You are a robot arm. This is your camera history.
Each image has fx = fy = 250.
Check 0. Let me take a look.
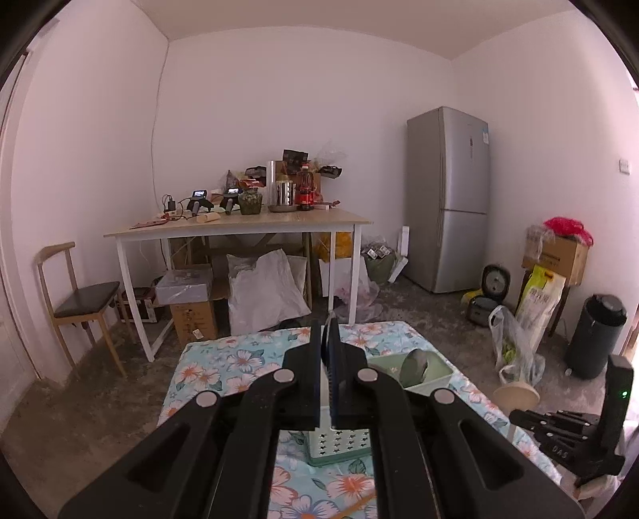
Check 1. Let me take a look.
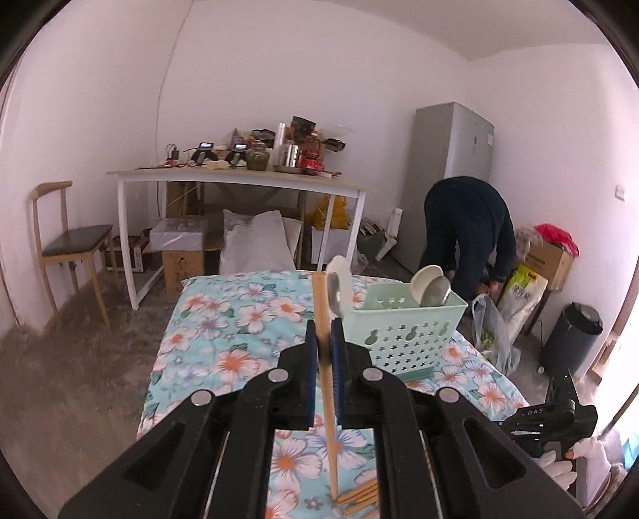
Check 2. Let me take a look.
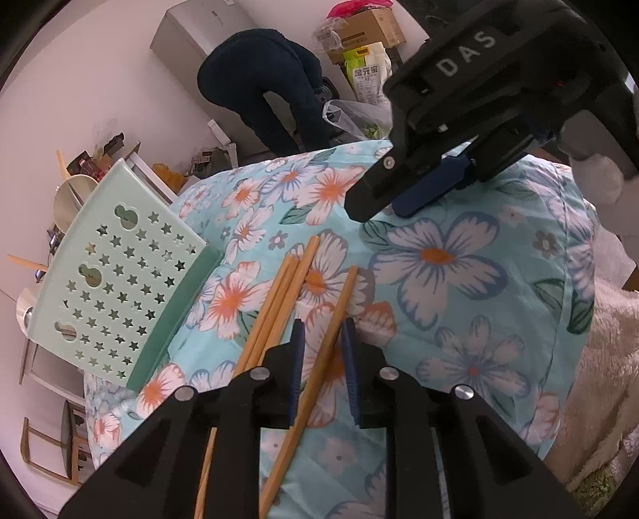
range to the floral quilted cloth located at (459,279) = 0.3ft
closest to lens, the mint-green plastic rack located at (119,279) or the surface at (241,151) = the mint-green plastic rack located at (119,279)
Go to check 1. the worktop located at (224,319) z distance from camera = 1.3ft
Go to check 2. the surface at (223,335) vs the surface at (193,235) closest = the surface at (223,335)
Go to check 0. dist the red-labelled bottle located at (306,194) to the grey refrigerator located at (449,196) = 3.9ft
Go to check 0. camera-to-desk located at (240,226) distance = 3.0ft
